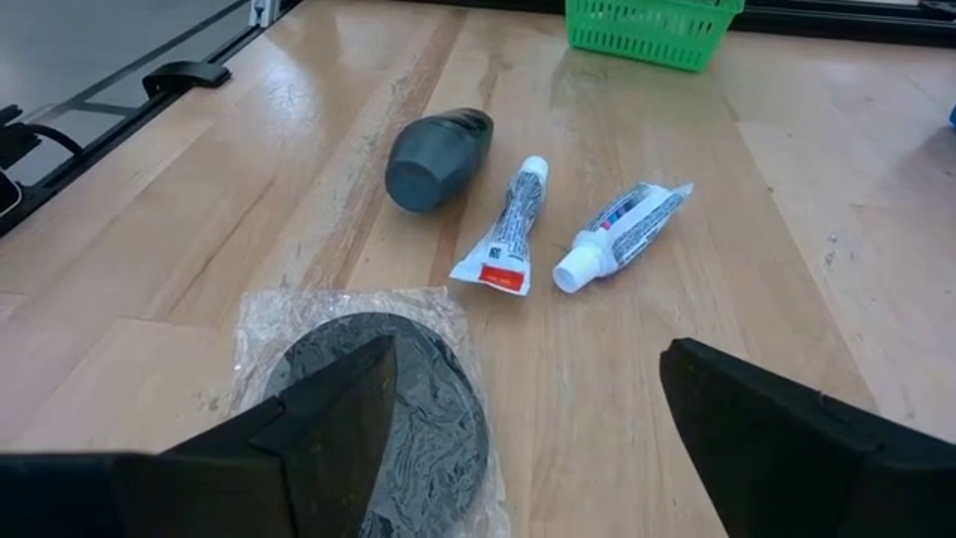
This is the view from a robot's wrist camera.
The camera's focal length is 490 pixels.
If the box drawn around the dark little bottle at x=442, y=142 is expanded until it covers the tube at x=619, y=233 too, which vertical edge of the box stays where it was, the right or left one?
Left.
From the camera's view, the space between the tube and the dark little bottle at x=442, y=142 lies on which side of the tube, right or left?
Left.
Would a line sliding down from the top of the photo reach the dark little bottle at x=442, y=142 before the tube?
Yes.
